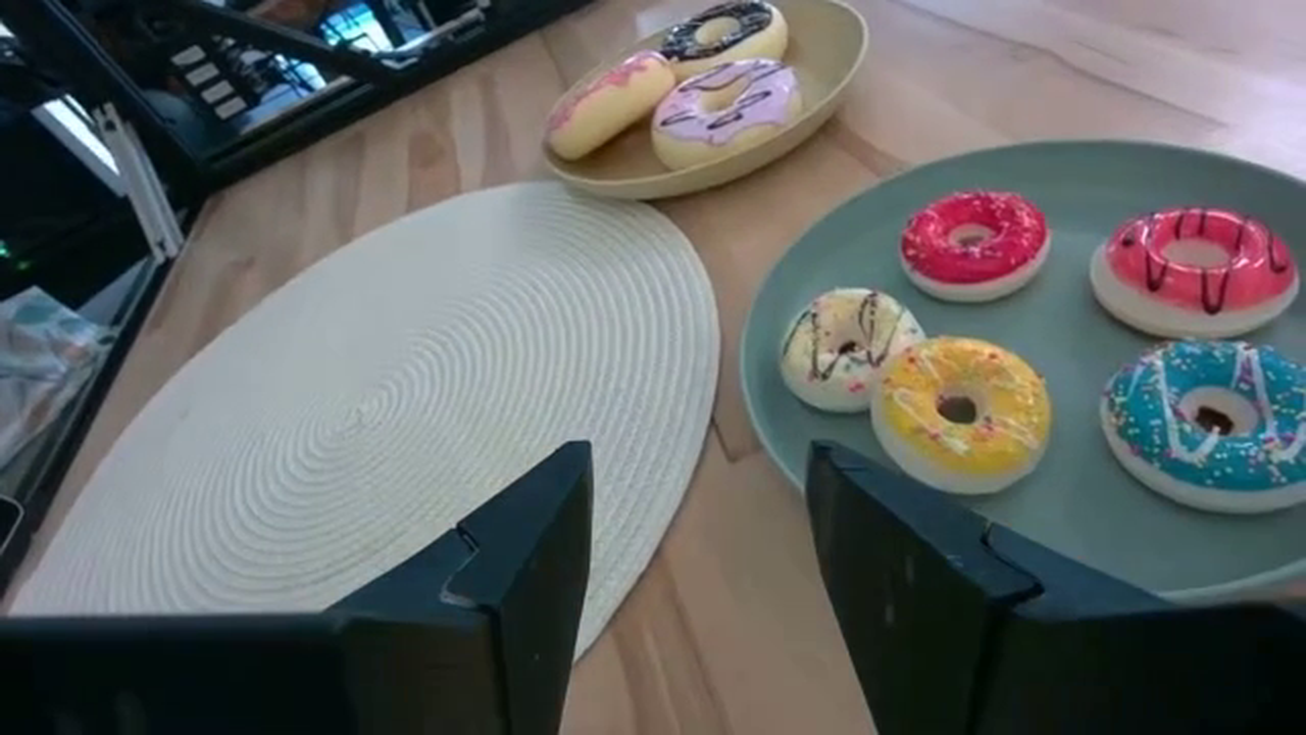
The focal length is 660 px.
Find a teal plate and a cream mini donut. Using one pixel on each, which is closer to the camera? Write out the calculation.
Teal plate: pixel (1176, 550), depth ≈ 16.0 cm
Cream mini donut: pixel (615, 101), depth ≈ 35.3 cm
Compare the depths: 16.0 < 35.3
Answer: teal plate
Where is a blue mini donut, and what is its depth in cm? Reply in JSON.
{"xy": [1204, 407], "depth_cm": 17.0}
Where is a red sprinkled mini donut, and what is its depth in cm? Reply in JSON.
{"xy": [976, 237], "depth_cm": 23.5}
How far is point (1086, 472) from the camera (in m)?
0.18
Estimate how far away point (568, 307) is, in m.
0.32
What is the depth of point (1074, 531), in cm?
17.2
